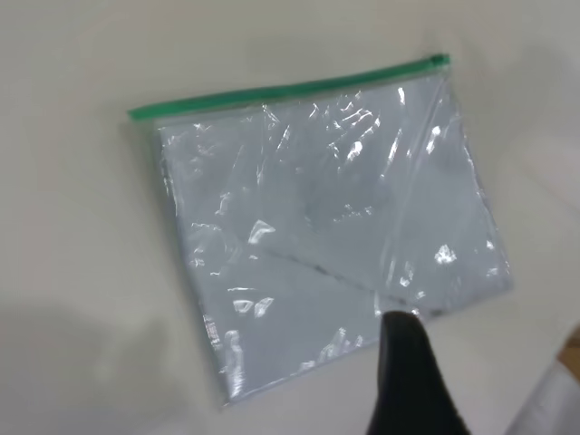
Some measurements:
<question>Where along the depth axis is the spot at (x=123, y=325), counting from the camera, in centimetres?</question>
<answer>41</answer>
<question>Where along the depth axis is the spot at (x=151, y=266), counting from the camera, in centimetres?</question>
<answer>42</answer>
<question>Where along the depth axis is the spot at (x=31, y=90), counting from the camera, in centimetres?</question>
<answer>40</answer>
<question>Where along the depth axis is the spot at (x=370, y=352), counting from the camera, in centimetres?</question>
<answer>49</answer>
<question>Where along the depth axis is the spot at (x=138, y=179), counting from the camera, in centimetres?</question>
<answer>43</answer>
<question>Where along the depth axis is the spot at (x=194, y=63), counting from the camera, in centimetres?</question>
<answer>46</answer>
